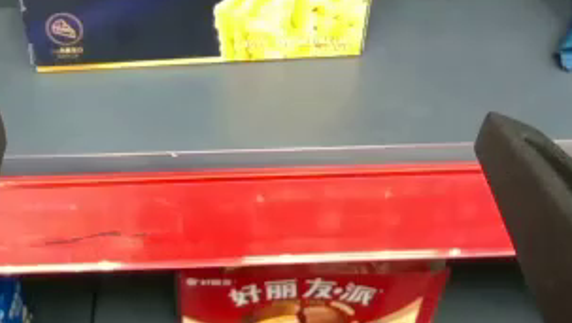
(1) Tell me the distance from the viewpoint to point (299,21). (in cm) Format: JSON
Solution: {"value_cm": 28.3}
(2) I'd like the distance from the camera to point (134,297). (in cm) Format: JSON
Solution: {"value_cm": 64.8}
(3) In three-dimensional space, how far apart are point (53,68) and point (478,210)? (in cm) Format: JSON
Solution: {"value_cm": 19.3}
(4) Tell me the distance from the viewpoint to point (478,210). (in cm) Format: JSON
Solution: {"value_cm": 25.7}
